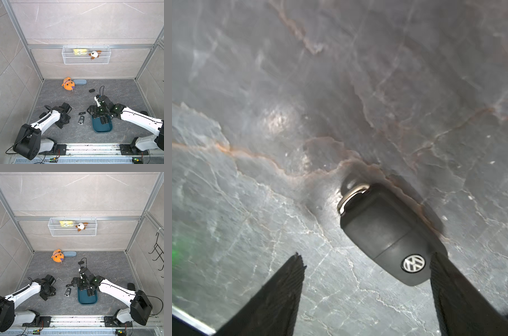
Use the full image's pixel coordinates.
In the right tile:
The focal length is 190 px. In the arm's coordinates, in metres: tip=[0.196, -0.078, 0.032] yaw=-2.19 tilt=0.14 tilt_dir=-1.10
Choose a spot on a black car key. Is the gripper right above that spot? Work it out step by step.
Black car key: at (385, 233)
Spot straight below the gripper: (366, 254)
Gap right in the picture ≈ 0.010 m
Gap up in the picture ≈ 0.013 m
Picture right, in the arm's axes = (cos(yaw), sin(yaw)) = (cos(-2.19), sin(-2.19)) = (-0.580, -0.814)
Picture up, in the arm's axes = (-sin(yaw), cos(yaw)) = (0.814, -0.580)
Move = gap right * picture right + gap up * picture up = 0.010 * (-0.580, -0.814) + 0.013 * (0.814, -0.580) = (0.005, -0.016) m
Target = tip + move = (0.196, -0.078) + (0.005, -0.016) = (0.201, -0.094) m
Distance to move = sqrt(0.005^2 + (-0.016)^2) = 0.017 m
Lined up (within 0.02 m)? 0.017 < 0.02, so yes
